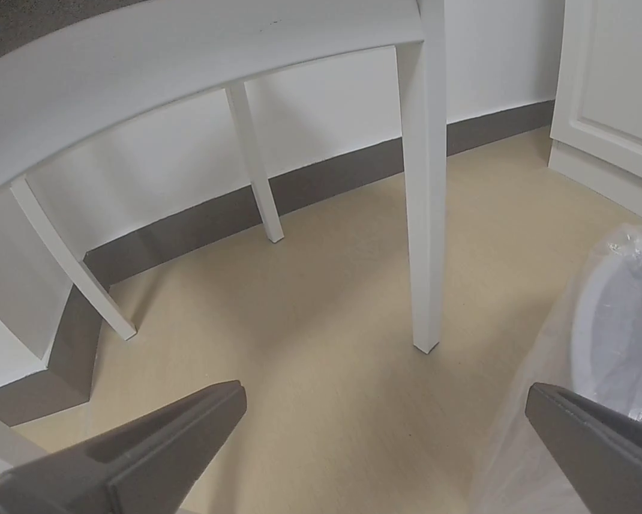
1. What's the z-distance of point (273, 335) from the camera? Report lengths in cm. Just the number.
45.9
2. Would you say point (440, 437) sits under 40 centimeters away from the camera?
yep
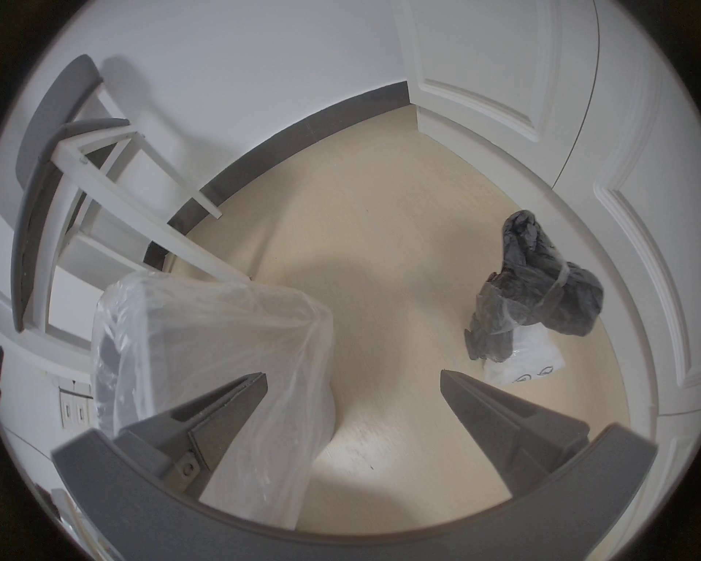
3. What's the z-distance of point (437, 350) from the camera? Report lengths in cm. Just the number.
23.4
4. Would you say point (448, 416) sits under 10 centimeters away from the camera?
nope
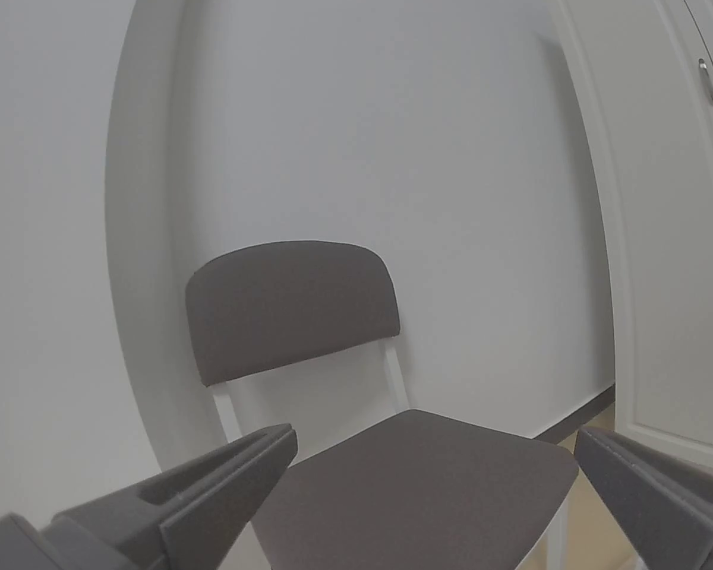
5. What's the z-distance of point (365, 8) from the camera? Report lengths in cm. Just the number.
71.1
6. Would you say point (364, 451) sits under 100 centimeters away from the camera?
yep
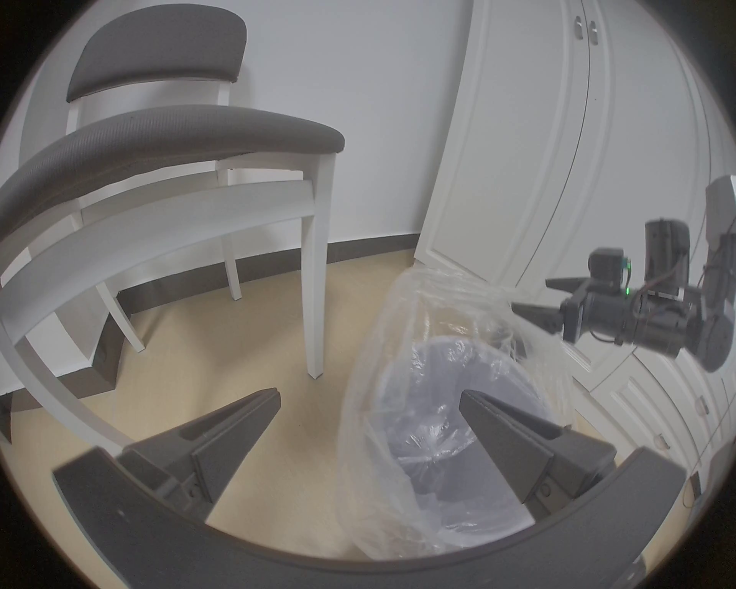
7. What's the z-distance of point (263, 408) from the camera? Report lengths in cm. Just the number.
7.7
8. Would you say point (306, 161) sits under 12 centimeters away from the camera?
nope
